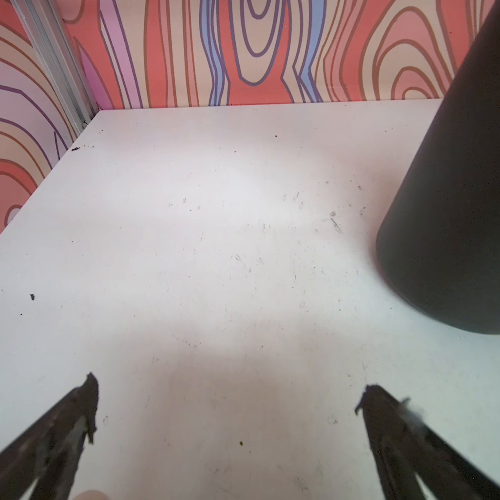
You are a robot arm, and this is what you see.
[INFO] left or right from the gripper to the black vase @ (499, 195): Right
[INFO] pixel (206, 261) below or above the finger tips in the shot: Above
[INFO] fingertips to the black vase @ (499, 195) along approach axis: 5.2 centimetres
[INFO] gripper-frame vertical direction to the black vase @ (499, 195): Up
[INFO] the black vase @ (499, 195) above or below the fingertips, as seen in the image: Above
